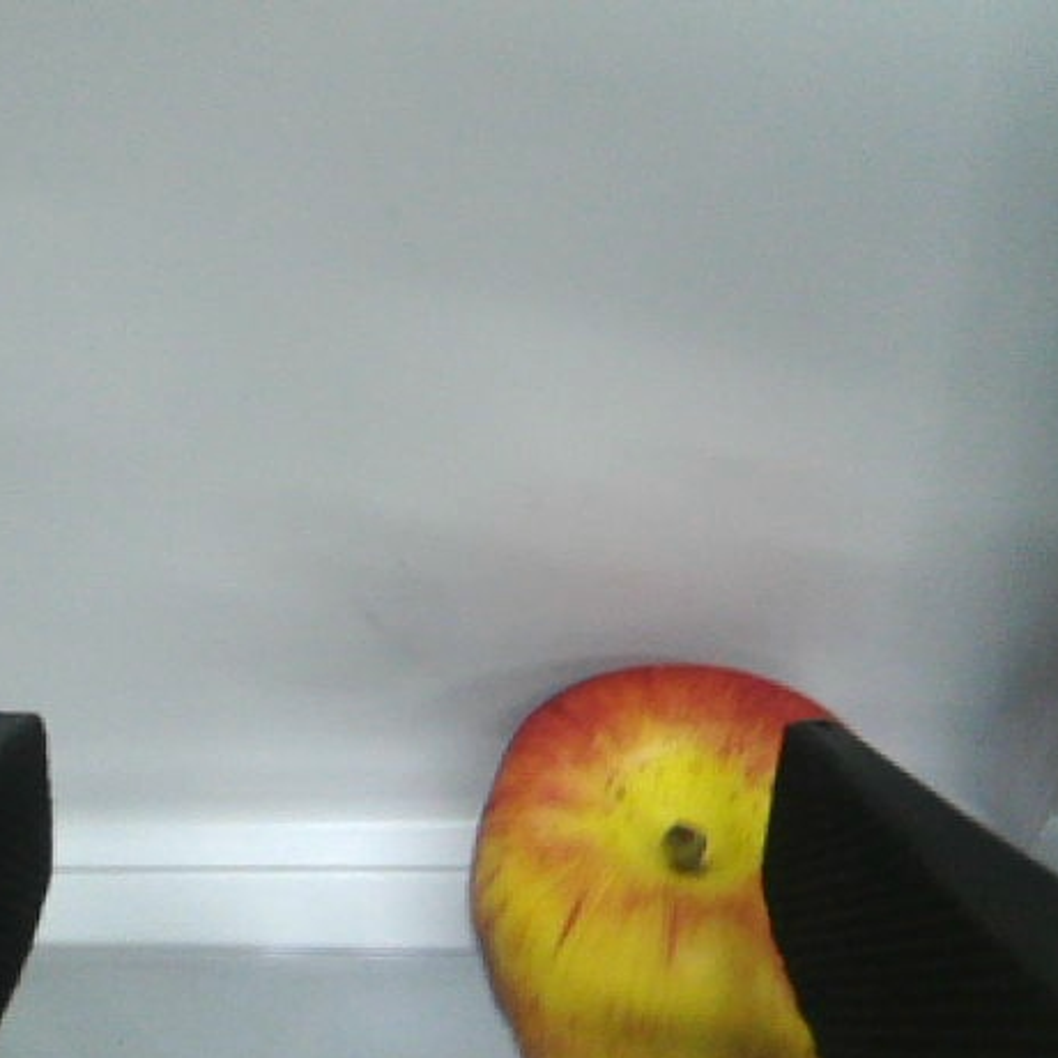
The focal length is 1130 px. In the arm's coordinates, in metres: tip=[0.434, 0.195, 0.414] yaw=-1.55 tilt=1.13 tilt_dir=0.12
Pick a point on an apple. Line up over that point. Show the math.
Apple: pixel (642, 990)
Where the gripper would land: (512, 1050)
Gap right in the picture ~ 0.020 m
Gap up in the picture ~ 0.005 m
Picture right, in the arm's axes = (cos(yaw), sin(yaw)) = (cos(-1.55), sin(-1.55)) = (0.021, -1.000)
Picture up, in the arm's axes = (-sin(yaw), cos(yaw)) = (1.000, 0.021)
Move = gap right * picture right + gap up * picture up = 0.020 * (0.021, -1.000) + 0.005 * (1.000, 0.021) = (0.005, -0.020) m
New position = tip + move = (0.434, 0.195) + (0.005, -0.020) = (0.439, 0.175) m
Length of the move = sqrt(0.005**2 + (-0.020)**2) = 0.021 m
Lined up to begin with (within 0.02 m)? 0.021 >= 0.02, so no
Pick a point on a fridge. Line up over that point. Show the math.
Fridge: pixel (249, 392)
Where the gripper would land: (512, 1050)
Gap right in the picture ~ -0.031 m
Gap up in the picture ~ 0.083 m
Picture right, in the arm's axes = (cos(yaw), sin(yaw)) = (cos(-1.55), sin(-1.55)) = (0.021, -1.000)
Picture up, in the arm's axes = (-sin(yaw), cos(yaw)) = (1.000, 0.021)
Move = gap right * picture right + gap up * picture up = -0.031 * (0.021, -1.000) + 0.083 * (1.000, 0.021) = (0.082, 0.033) m
New position = tip + move = (0.434, 0.195) + (0.082, 0.033) = (0.516, 0.228) m
Length of the move = sqrt(0.082**2 + 0.033**2) = 0.088 m
Lined up to begin with (within 0.02 m)? 0.088 >= 0.02, so no
